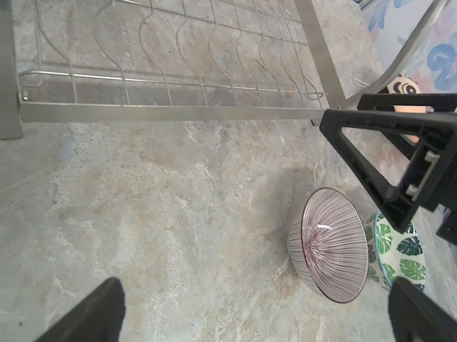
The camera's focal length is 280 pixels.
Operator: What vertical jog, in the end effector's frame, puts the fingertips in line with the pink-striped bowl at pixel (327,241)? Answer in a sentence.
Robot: The gripper's vertical error to the pink-striped bowl at pixel (327,241), expressed in its own frame, is 189 millimetres down.
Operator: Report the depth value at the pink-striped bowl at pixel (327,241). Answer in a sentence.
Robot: The range from the camera to the pink-striped bowl is 357 millimetres.
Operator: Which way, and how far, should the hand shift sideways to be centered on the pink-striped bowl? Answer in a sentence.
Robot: The sideways correction needed to align the end effector with the pink-striped bowl is 91 millimetres to the right.
